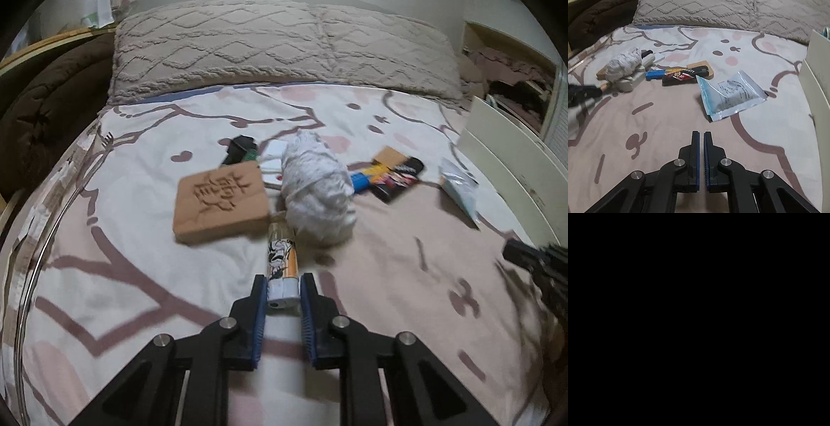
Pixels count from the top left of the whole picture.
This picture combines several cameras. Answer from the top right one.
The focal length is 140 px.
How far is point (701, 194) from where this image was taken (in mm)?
103

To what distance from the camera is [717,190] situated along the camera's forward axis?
0.07 metres

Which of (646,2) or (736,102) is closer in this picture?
(736,102)

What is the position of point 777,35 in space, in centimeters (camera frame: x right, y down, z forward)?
(36.0, -32.6, 49.3)

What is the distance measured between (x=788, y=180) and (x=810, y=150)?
57 mm

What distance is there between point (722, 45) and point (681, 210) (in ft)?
1.18

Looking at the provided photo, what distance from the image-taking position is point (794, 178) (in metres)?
0.10

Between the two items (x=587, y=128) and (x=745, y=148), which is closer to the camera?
(x=745, y=148)

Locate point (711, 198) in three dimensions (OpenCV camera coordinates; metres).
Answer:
(0.011, 0.081, 0.100)

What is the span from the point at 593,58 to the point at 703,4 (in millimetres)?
535

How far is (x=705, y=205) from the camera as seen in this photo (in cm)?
9.6

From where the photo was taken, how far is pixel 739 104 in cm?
17.6

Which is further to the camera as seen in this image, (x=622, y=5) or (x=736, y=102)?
(x=622, y=5)

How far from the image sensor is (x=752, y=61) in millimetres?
272

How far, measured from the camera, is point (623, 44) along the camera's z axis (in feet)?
1.26

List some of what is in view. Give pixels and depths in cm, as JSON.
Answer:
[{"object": "pale blue pouch", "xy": [731, 94], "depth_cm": 17.5}]

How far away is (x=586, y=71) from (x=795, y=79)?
1.648 ft

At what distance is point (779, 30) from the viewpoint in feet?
1.59
